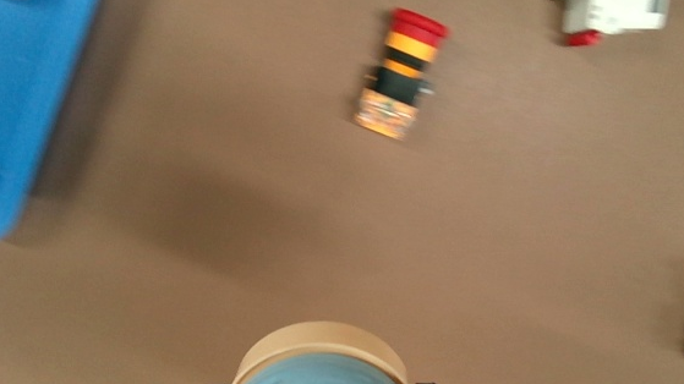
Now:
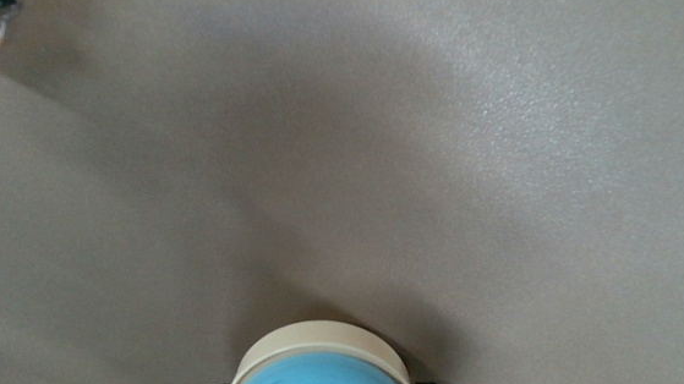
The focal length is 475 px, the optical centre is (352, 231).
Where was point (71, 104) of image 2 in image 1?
[429, 155]
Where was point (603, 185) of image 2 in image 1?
[637, 160]
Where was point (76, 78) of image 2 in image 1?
[431, 144]
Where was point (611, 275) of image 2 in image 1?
[643, 195]
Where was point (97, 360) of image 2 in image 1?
[431, 261]
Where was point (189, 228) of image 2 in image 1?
[474, 198]
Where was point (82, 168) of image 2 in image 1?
[431, 179]
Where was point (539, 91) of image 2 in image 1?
[610, 128]
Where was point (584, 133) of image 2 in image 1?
[628, 142]
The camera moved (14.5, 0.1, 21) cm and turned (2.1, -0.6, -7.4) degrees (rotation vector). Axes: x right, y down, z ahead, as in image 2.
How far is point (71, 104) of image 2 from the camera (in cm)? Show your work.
In image 1: (429, 155)
Lens distortion: small
Without the rotation = (429, 155) rotated by (-2.1, 0.6, 7.4) degrees = (442, 183)
Parallax in x = 442 − 71 = 371 px
Pixels from centre = 442 − 352 = 90 px
Depth = (focal length × move right − pixels from centre × move ahead) / parallax = (475 × 14.5 − 90 × 21) / 371 = (6887.5 − 1890) / 371 = 4997.5 / 371 = 13.5 cm
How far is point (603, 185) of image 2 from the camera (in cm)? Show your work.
In image 1: (637, 160)
Lens distortion: small
Without the rotation = (637, 160) rotated by (-2.1, 0.6, 7.4) degrees = (649, 215)
Parallax in x = 649 − 603 = 46 px
Pixels from centre = 649 − 352 = 297 px
Depth = (focal length × move right − pixels from centre × move ahead) / parallax = (475 × 14.5 − 297 × 21) / 46 = (6887.5 − 6237) / 46 = 650.5 / 46 = 14.1 cm
